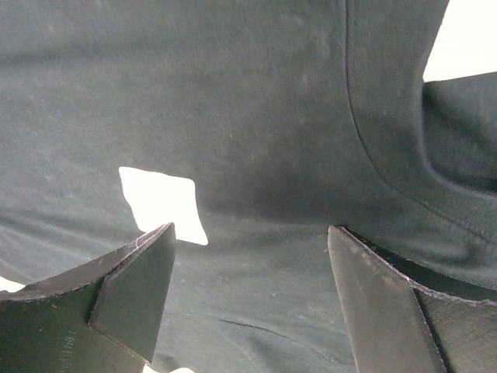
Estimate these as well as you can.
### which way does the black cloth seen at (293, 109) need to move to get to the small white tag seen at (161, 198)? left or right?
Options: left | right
left

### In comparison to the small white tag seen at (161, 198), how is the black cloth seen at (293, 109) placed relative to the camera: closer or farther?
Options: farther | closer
closer

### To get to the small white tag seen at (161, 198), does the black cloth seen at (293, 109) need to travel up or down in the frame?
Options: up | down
down

